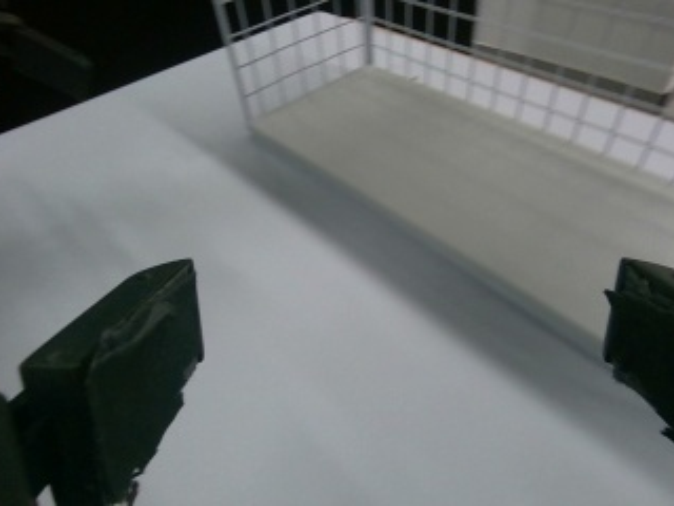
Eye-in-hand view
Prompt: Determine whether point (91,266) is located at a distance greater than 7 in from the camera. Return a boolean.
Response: true

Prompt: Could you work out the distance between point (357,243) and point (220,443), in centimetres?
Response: 15.1 cm

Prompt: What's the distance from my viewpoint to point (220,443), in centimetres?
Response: 23.3 cm

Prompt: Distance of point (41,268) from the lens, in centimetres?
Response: 33.5 cm

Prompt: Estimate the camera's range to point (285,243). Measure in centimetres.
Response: 32.6 cm

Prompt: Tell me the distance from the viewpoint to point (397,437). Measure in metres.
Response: 0.224 m

